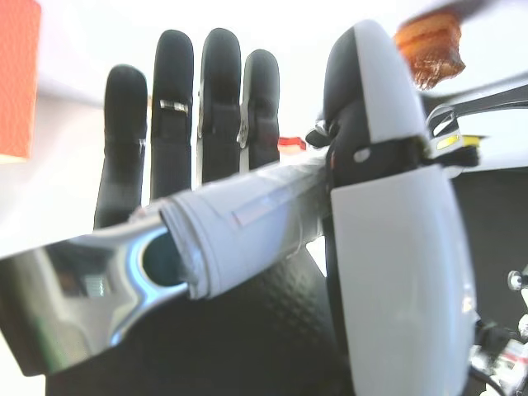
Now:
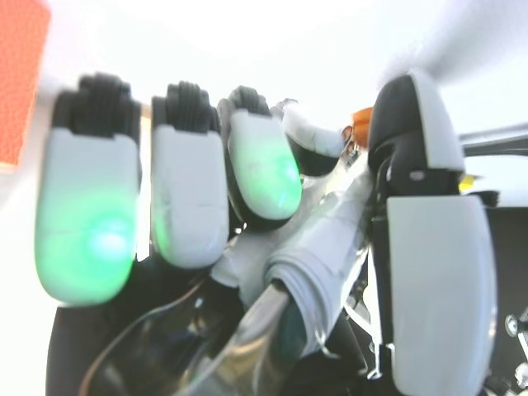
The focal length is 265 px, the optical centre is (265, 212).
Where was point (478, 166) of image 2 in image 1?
[480, 124]
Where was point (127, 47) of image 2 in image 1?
[117, 35]
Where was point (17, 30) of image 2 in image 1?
[12, 30]
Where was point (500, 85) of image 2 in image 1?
[490, 36]
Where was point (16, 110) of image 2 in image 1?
[21, 106]
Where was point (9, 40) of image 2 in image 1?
[6, 40]
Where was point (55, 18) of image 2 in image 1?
[45, 14]
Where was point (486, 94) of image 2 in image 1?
[477, 47]
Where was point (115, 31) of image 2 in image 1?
[104, 21]
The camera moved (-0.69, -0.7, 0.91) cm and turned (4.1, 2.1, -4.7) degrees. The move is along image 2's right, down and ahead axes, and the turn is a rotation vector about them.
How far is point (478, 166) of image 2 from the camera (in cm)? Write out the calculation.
Same point in image 1: (480, 124)
Lens distortion: too large to triangulate
Depth ~ 33.4 cm
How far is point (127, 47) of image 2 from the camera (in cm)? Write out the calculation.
Same point in image 1: (117, 35)
Lens distortion: too large to triangulate
Depth ~ 17.9 cm
